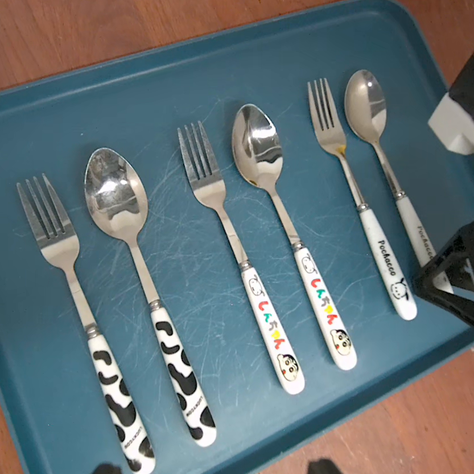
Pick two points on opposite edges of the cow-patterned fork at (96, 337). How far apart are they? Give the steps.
Real size ≈ 18.3 cm
Opposite edges: (31, 179), (152, 470)
Apparent size = sqrt((152 - 31)^2 + (470 - 179)^2) = 315 px
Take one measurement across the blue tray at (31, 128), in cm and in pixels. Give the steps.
Real size ≈ 26.9 cm
Opposite edges: (166, 46), (297, 446)
Apparent size = sqrt((297 - 166)^2 + (446 - 46)^2) = 421 px
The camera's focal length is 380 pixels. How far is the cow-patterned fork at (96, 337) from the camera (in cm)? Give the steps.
Distance = focal length * real size / apparent size = 380 * 18.3 / 315 = 22.1 cm
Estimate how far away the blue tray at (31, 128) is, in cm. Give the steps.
Distance = focal length * real size / apparent size = 380 * 26.9 / 421 = 24.3 cm
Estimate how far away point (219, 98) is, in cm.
28.0
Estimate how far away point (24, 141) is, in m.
0.250
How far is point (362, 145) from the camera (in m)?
0.295
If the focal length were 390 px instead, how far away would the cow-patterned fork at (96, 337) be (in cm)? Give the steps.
Distance = focal length * real size / apparent size = 390 * 18.3 / 315 = 22.7 cm
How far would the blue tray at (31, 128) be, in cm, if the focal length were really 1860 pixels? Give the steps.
Distance = focal length * real size / apparent size = 1860 * 26.9 / 421 = 118.8 cm
